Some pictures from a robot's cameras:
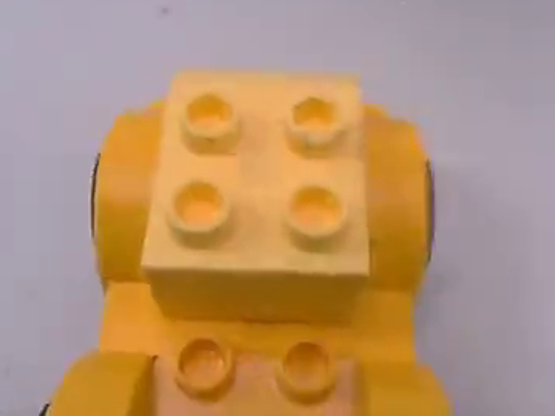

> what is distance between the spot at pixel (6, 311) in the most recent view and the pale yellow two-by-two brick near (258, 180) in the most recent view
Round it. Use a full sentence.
distance from the spot at pixel (6, 311) in the most recent view to the pale yellow two-by-two brick near (258, 180) in the most recent view is roughly 0.06m
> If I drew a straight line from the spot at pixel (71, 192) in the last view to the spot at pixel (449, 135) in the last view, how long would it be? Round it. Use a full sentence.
The spot at pixel (449, 135) in the last view lies at a distance from the spot at pixel (71, 192) in the last view of about 0.09m.
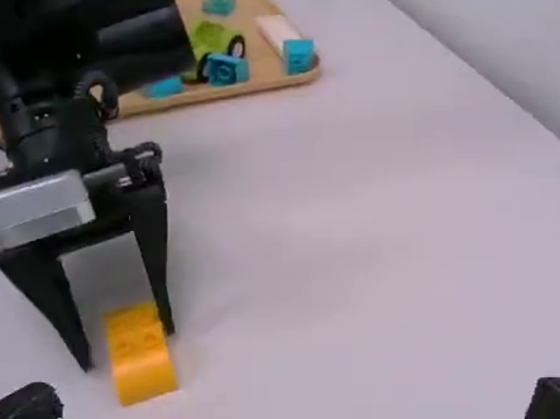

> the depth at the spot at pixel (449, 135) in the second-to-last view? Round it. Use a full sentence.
The picture puts the spot at pixel (449, 135) in the second-to-last view at a depth of 0.15m.
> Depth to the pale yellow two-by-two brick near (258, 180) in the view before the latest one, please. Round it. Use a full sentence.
The z-distance from the camera to the pale yellow two-by-two brick near (258, 180) in the view before the latest one is 0.09m.
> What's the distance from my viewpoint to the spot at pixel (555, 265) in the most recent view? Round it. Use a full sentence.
The spot at pixel (555, 265) in the most recent view has a depth from the camera of 0.35m.
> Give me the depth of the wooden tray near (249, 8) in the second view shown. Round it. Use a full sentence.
From the lens, the wooden tray near (249, 8) in the second view shown is about 0.64m away.
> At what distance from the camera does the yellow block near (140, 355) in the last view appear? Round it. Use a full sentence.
The range from the camera to the yellow block near (140, 355) in the last view is 0.27m.
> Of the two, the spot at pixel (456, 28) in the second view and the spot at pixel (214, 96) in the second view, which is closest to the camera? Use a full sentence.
In the depth comparison of the spot at pixel (456, 28) in the second view and the spot at pixel (214, 96) in the second view, the closer one is the spot at pixel (214, 96) in the second view.
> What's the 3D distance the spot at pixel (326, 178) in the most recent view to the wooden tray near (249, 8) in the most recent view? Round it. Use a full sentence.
distance from the spot at pixel (326, 178) in the most recent view to the wooden tray near (249, 8) in the most recent view is roughly 0.33m
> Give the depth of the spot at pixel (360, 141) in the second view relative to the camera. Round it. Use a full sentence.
From the lens, the spot at pixel (360, 141) in the second view is about 0.45m away.
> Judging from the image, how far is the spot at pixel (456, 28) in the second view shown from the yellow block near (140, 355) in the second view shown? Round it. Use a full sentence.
The spot at pixel (456, 28) in the second view shown and the yellow block near (140, 355) in the second view shown sit about 0.53m from each other.
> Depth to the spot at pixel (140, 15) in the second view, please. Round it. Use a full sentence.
The camera sees the spot at pixel (140, 15) in the second view at a depth of 0.29m.
